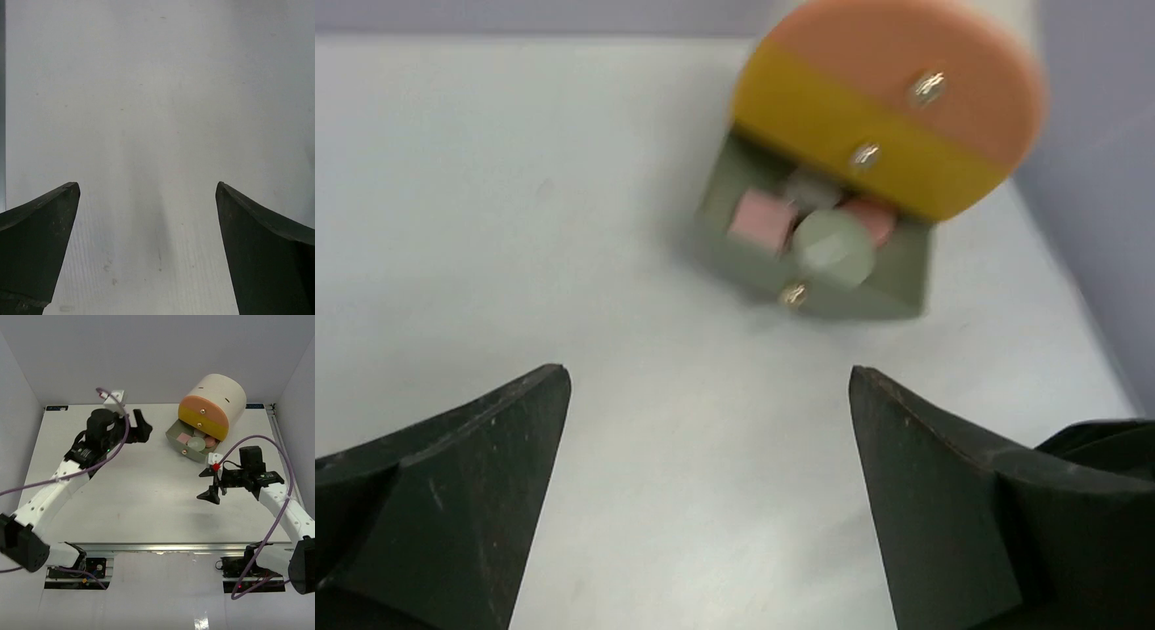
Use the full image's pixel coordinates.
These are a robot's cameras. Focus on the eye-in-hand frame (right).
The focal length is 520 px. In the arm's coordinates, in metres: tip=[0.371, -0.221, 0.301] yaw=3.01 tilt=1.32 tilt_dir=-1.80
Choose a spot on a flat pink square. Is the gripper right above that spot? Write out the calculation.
Flat pink square: at (762, 216)
Going straight down, the gripper lands at: (590, 481)
Error right in the picture ~ 0.119 m
Error up in the picture ~ 0.229 m
Picture right, in the arm's axes = (cos(yaw), sin(yaw)) = (cos(3.01), sin(3.01)) = (-0.991, 0.131)
Picture up, in the arm's axes = (-sin(yaw), cos(yaw)) = (-0.131, -0.991)
Move = error right * picture right + error up * picture up = 0.119 * (-0.991, 0.131) + 0.229 * (-0.131, -0.991) = (-0.148, -0.211) m
Target = tip + move = (0.371, -0.221) + (-0.148, -0.211) = (0.223, -0.432) m
Length of the move = sqrt((-0.148)**2 + (-0.211)**2) = 0.258 m
Lined up (within 0.02 m)? 0.258 >= 0.02, so no
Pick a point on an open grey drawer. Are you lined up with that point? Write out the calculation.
Open grey drawer: at (872, 291)
Going straight down, the gripper lands at: (590, 481)
Error right in the picture ~ 0.198 m
Error up in the picture ~ 0.147 m
Picture right, in the arm's axes = (cos(yaw), sin(yaw)) = (cos(3.01), sin(3.01)) = (-0.991, 0.131)
Picture up, in the arm's axes = (-sin(yaw), cos(yaw)) = (-0.131, -0.991)
Move = error right * picture right + error up * picture up = 0.198 * (-0.991, 0.131) + 0.147 * (-0.131, -0.991) = (-0.215, -0.120) m
Target = tip + move = (0.371, -0.221) + (-0.215, -0.120) = (0.156, -0.341) m
Length of the move = sqrt((-0.215)**2 + (-0.120)**2) = 0.246 m
Lined up (within 0.02 m)? 0.246 >= 0.02, so no
